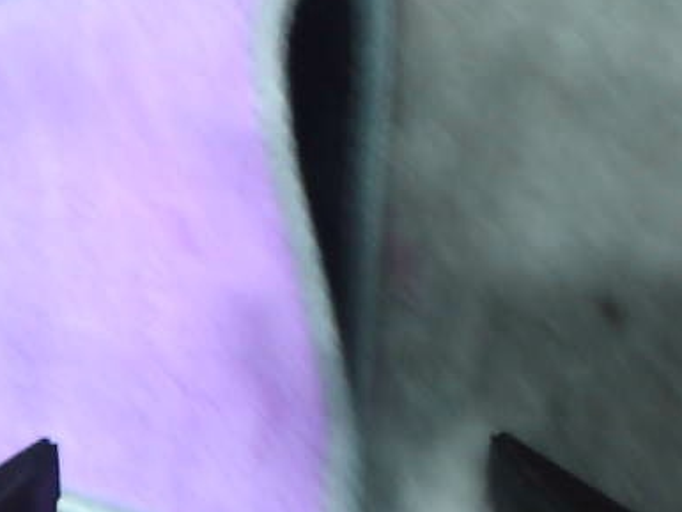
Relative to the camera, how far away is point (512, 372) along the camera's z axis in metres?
0.126

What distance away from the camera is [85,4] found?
6.11 inches

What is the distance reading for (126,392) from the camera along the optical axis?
170 millimetres

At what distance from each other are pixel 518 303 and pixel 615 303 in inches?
0.56

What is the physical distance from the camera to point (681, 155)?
11.2 centimetres

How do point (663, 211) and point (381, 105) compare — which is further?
point (381, 105)

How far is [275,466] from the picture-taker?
0.482 ft

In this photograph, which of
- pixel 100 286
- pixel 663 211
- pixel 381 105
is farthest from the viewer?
pixel 100 286

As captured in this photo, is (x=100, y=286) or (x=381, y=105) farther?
(x=100, y=286)

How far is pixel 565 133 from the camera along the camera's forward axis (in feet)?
0.396

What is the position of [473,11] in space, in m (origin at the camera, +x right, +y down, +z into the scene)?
(0.021, -0.038, 0.129)

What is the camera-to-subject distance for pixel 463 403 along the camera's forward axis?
5.15 inches

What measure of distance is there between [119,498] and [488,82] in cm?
11.7

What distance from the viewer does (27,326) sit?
7.50 inches

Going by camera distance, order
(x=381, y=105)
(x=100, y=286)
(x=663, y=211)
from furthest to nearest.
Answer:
1. (x=100, y=286)
2. (x=381, y=105)
3. (x=663, y=211)

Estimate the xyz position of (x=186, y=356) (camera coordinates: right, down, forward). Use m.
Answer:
(-0.031, 0.020, 0.159)

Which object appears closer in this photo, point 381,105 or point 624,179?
point 624,179

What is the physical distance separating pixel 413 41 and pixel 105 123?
6.6cm

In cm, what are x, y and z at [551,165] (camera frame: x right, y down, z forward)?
(3.1, -1.3, 12.2)

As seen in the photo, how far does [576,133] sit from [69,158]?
0.354 ft

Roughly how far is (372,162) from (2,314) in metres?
0.112

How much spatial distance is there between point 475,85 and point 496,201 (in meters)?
0.019

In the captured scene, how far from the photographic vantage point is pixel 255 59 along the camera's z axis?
0.423 ft
